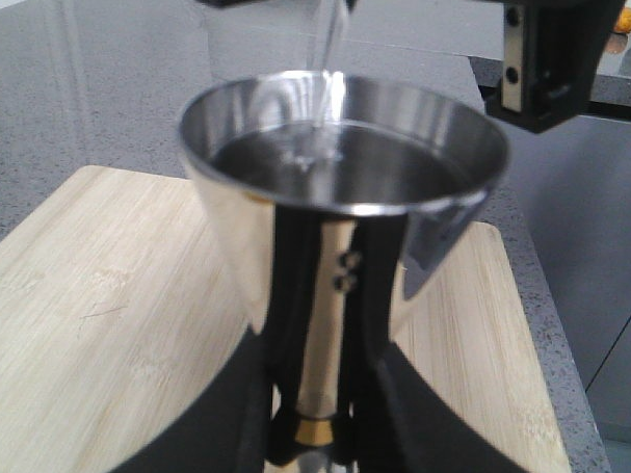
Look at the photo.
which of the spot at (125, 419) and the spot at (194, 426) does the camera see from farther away The spot at (125, 419).
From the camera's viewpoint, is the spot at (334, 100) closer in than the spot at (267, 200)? No.
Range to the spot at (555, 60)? Approximately 12.6 cm.
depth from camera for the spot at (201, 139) Approximately 9.6 cm.
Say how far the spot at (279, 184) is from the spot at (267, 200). Approximately 3.9 cm.
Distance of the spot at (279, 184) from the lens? Approximately 10.4 cm.
